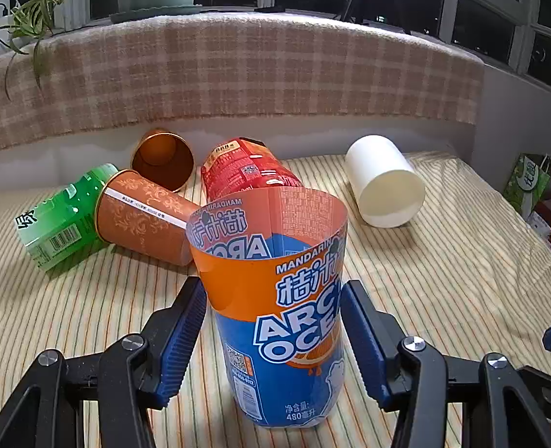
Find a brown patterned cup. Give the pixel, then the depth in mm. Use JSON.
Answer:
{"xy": [143, 218], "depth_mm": 215}

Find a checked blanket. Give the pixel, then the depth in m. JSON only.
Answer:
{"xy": [210, 81], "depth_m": 0.324}

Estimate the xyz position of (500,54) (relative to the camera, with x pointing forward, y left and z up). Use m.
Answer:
(1.154, -1.324, 0.962)

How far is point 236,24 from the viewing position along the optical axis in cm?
28.5

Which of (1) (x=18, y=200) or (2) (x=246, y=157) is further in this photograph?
(1) (x=18, y=200)

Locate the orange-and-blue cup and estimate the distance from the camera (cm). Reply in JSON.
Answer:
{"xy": [284, 305], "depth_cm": 9.3}

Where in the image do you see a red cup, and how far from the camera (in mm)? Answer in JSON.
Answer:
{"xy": [247, 174], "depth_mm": 217}

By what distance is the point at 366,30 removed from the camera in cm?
32.3

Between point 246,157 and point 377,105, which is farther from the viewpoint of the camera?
point 377,105

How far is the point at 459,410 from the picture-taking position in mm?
154

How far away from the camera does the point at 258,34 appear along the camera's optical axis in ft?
0.978

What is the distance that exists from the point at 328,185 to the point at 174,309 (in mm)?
294

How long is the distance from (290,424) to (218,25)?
1.207 ft

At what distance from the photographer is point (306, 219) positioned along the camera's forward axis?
12.7cm

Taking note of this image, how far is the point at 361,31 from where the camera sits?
0.321m

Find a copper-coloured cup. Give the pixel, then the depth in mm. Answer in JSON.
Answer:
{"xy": [162, 159], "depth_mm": 315}

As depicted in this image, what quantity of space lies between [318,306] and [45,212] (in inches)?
9.41

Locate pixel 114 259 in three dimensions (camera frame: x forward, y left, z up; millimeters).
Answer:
(244, 146, -34)

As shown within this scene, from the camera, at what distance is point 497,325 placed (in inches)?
8.18

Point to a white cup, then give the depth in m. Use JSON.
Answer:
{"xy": [384, 180], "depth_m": 0.269}

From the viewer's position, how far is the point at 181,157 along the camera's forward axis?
1.044ft

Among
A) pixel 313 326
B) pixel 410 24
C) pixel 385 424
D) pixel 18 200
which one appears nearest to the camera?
pixel 313 326

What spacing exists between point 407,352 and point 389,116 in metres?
0.423
